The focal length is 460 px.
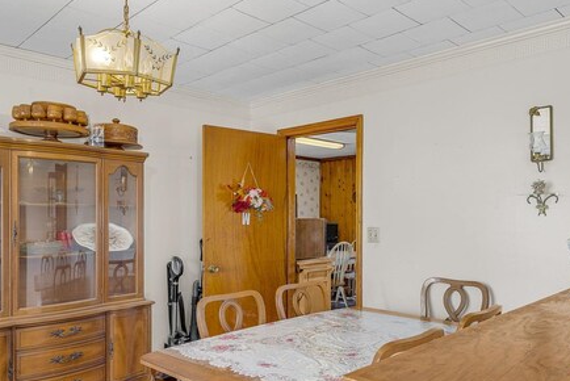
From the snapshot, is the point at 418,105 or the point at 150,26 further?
the point at 418,105

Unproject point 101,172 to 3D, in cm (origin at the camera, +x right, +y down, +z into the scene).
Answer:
(-124, -11, 319)

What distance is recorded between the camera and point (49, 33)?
2858 millimetres

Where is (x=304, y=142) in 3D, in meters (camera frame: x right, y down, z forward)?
(0.25, -0.61, 6.09)

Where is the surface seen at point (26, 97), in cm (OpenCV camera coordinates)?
(-172, -61, 319)

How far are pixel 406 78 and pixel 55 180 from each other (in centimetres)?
247

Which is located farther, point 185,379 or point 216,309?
point 216,309

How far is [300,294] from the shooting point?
9.42 feet

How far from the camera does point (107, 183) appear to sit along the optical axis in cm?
321

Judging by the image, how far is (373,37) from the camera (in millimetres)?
2891

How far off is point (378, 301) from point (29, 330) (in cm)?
232

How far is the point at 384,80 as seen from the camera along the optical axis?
11.4ft

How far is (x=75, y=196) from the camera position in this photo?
10.3 feet

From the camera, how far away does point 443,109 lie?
3.13 metres

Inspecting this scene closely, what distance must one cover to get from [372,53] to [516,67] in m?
0.90

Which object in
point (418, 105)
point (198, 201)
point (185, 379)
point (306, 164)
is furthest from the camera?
point (306, 164)

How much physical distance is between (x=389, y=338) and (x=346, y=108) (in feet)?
6.70

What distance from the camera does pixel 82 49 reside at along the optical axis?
1715mm

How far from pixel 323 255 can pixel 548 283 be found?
424 centimetres

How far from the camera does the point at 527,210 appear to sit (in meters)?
2.71

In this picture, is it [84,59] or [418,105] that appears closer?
[84,59]

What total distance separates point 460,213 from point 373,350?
1351 millimetres

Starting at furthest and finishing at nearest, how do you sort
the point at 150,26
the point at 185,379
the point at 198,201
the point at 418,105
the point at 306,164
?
1. the point at 306,164
2. the point at 198,201
3. the point at 418,105
4. the point at 150,26
5. the point at 185,379
